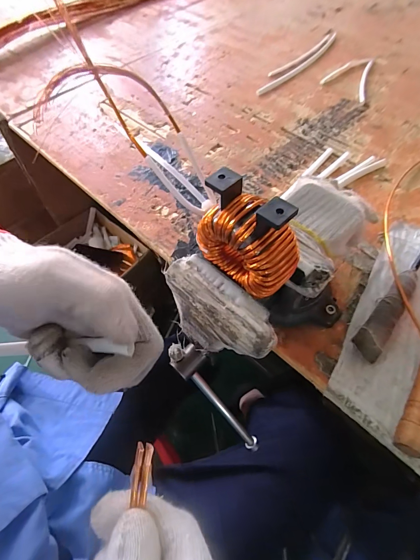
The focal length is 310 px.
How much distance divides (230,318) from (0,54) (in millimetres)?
945

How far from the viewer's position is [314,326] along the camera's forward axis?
0.360 m

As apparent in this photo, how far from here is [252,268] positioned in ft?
0.752

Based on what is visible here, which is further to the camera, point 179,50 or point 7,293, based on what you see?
point 179,50

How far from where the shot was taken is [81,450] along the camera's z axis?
394 millimetres

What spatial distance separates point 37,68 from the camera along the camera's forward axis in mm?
711

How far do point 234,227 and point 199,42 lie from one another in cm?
76.5

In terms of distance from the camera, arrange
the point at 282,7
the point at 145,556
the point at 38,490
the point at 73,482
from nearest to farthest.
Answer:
the point at 145,556, the point at 38,490, the point at 73,482, the point at 282,7

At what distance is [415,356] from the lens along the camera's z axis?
0.333 meters

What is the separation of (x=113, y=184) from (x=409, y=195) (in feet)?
1.511

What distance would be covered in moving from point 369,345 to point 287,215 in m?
0.206

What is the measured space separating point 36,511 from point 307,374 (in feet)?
0.946

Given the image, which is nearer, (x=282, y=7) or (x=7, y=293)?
(x=7, y=293)

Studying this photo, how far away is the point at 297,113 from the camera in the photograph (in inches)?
22.96

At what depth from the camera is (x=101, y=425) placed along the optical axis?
43.9cm

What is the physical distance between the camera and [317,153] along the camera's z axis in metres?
0.525

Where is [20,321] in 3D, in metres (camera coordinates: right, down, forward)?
(-0.121, 0.026, 0.198)

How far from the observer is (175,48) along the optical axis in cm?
73.9

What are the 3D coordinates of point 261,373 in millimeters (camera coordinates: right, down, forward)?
(151, 275, 909)

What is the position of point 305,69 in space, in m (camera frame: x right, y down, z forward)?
(0.206, -0.455, 0.667)

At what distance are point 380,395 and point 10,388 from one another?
0.469 metres

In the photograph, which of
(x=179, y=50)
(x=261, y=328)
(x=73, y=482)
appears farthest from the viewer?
(x=179, y=50)

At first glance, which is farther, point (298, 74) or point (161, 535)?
point (298, 74)
